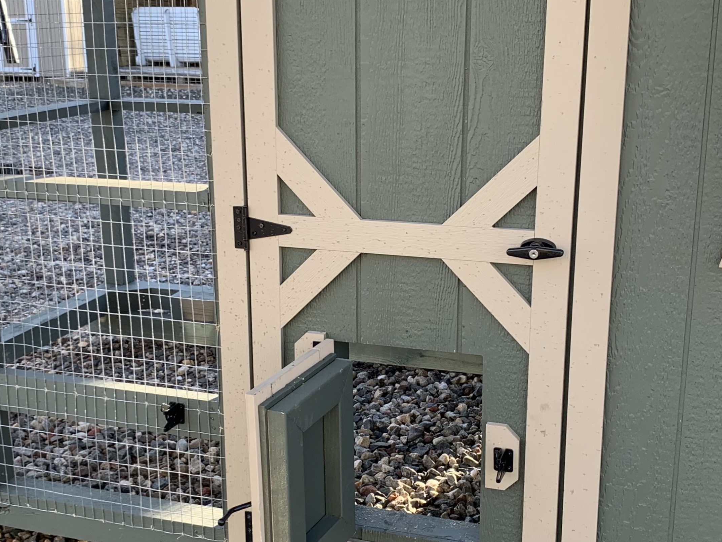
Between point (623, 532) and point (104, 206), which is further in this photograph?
point (104, 206)

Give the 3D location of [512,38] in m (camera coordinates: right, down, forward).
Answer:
(0.38, -0.59, 2.49)

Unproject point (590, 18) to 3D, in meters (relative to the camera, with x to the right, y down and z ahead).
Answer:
(0.56, -0.61, 2.41)

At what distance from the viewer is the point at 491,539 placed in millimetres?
2827

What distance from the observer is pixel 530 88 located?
2.51 meters

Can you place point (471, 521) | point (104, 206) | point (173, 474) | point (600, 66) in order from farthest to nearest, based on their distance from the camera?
point (104, 206)
point (173, 474)
point (471, 521)
point (600, 66)

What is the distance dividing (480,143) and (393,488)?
179 cm

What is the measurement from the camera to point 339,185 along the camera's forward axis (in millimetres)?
2725

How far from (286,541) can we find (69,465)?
2.08m

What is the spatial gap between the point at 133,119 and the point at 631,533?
7518 mm

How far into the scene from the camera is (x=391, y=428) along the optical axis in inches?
175

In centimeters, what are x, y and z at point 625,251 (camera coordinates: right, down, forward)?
(68, -5, 254)

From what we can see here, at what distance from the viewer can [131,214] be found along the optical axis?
19.0 feet

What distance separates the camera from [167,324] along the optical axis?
5.23m

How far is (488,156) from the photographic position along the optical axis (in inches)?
102

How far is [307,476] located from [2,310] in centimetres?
439

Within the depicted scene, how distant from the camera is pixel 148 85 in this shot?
369 centimetres

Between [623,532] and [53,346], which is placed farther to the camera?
[53,346]

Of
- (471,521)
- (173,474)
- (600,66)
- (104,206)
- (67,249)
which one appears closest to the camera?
(600,66)

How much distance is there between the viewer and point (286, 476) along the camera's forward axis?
233 centimetres

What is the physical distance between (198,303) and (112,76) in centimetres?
132

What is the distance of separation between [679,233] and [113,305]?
3863 millimetres

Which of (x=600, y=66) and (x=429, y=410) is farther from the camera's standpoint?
(x=429, y=410)
